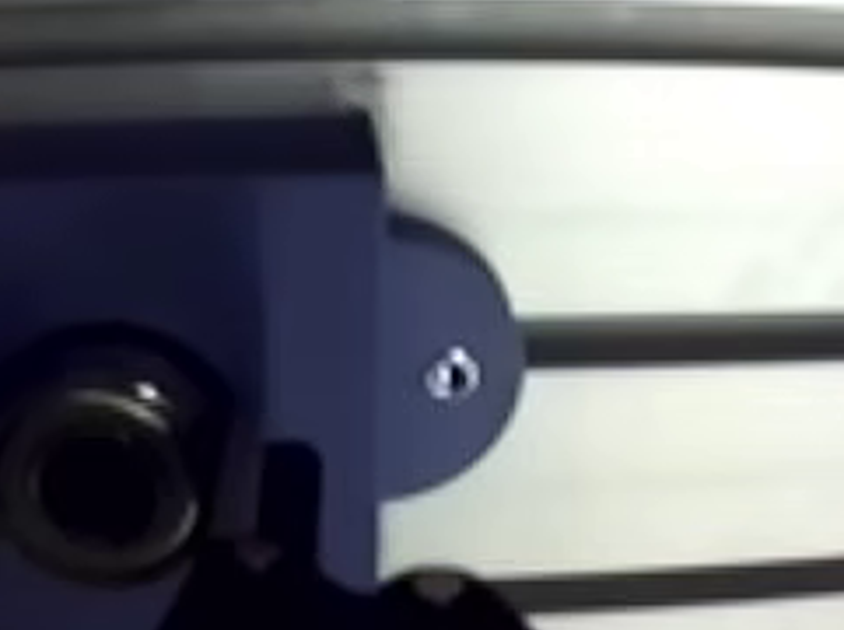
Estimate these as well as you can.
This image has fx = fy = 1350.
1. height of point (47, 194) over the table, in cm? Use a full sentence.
Measured up from the table, point (47, 194) is at 2.4 cm.
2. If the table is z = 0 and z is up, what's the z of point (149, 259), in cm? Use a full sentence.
Measured up from the table, point (149, 259) is at 2.4 cm.
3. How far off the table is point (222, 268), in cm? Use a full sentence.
Measured up from the table, point (222, 268) is at 2.4 cm.
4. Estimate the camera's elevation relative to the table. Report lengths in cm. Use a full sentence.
The camera is 18.4 cm above the table.
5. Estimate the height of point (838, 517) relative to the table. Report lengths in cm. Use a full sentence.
Point (838, 517) is 0.0 cm above the table.
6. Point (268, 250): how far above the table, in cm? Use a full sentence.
Measured up from the table, point (268, 250) is at 2.4 cm.
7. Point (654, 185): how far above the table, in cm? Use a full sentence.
Point (654, 185) is 0.0 cm above the table.
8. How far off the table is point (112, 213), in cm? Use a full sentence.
Point (112, 213) is 2.4 cm above the table.
